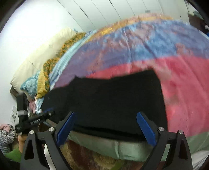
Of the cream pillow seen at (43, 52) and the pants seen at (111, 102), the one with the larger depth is the cream pillow.
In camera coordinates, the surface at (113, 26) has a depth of 34.7 inches.
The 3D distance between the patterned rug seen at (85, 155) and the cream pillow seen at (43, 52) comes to 57.7 inches.
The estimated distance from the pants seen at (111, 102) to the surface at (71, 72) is 18.5 inches.
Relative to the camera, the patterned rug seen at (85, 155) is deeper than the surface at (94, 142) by 15.9 inches.
